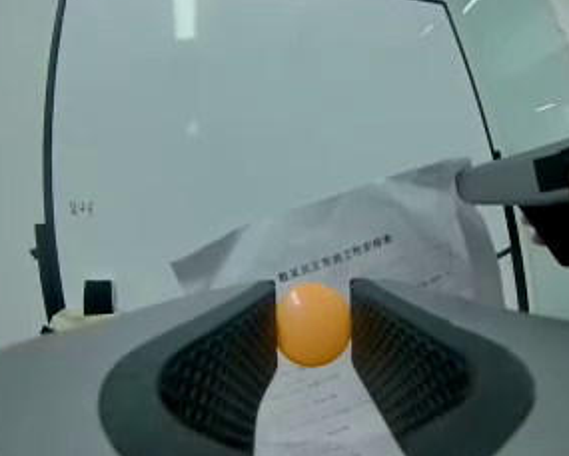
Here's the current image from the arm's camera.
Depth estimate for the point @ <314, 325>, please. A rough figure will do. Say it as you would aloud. Eleven centimetres
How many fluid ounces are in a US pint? 16 fluid ounces
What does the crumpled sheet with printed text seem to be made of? It seems to be made of paper.
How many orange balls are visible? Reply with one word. One
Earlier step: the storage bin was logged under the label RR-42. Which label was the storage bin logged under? RR-42
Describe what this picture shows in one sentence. A gripper with dark textured pads holds a small orange ball in front of a printed sheet of paper, with a whiteboard behind.
